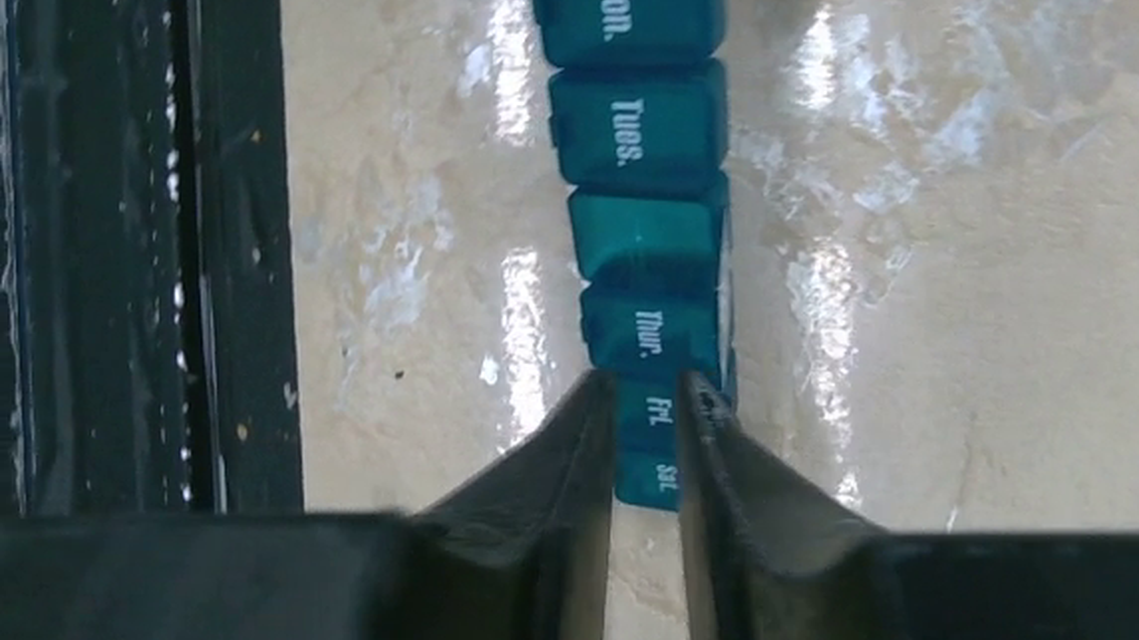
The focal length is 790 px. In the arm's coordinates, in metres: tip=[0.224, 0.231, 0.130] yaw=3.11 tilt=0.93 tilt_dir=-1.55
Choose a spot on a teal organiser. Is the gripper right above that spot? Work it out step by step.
Teal organiser: at (633, 132)
Going straight down, the gripper lands at: (661, 370)
Gap right in the picture ≈ -0.005 m
Gap up in the picture ≈ 0.056 m
Picture right, in the arm's axes = (cos(yaw), sin(yaw)) = (cos(3.11), sin(3.11)) = (-1.000, 0.032)
Picture up, in the arm's axes = (-sin(yaw), cos(yaw)) = (-0.032, -1.000)
Move = gap right * picture right + gap up * picture up = -0.005 * (-1.000, 0.032) + 0.056 * (-0.032, -1.000) = (0.003, -0.056) m
Target = tip + move = (0.224, 0.231) + (0.003, -0.056) = (0.227, 0.175) m
Distance to move = sqrt(0.003^2 + (-0.056)^2) = 0.056 m
Lined up (within 0.02 m)? 0.056 >= 0.02, so no
